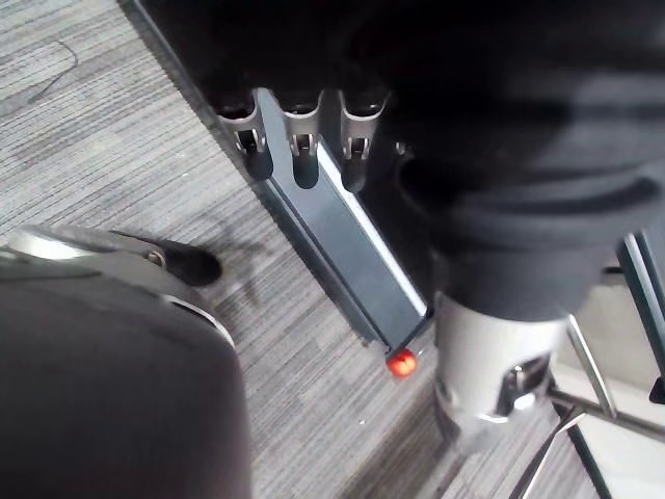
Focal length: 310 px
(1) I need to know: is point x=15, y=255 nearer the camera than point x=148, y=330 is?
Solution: no
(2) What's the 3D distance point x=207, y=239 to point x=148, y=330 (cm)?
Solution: 40.0 centimetres
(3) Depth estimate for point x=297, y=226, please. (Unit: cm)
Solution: 47.5 centimetres
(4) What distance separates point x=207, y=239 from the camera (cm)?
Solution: 55.3 centimetres
